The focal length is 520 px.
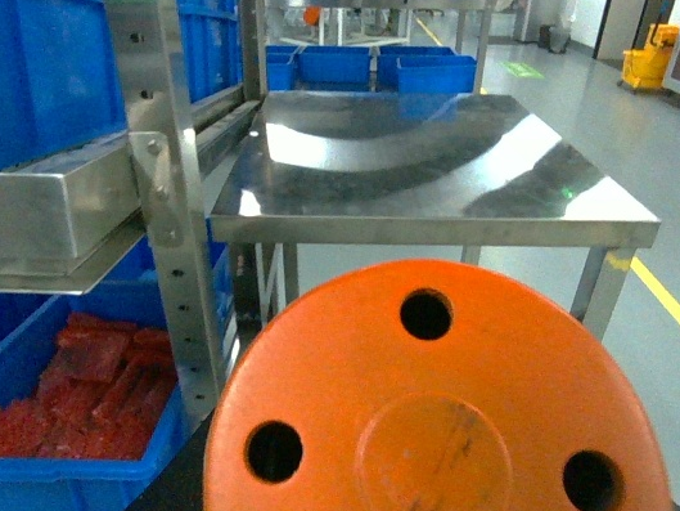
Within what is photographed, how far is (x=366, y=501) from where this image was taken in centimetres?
6.9

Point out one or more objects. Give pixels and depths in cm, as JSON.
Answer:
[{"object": "round orange cap", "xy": [442, 422], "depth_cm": 7.3}]

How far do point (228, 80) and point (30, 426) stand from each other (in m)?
0.772

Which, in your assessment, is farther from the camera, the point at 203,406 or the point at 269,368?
the point at 203,406

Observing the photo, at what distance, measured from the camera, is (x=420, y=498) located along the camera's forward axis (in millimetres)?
68

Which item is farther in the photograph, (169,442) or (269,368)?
(169,442)

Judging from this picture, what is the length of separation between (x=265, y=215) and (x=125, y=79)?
0.727 feet

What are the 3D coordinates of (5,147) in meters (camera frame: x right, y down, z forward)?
(-0.304, -0.098, 0.461)

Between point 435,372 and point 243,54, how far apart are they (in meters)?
1.104

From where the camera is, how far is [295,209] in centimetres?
64.8

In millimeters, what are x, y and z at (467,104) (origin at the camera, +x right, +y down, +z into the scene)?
(268, -318, 1097)

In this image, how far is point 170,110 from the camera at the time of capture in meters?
0.482

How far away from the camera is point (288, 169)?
0.764m

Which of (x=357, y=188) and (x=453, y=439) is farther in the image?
(x=357, y=188)

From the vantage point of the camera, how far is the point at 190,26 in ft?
2.790

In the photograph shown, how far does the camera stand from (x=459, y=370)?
7.5 cm

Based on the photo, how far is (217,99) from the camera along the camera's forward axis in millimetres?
909
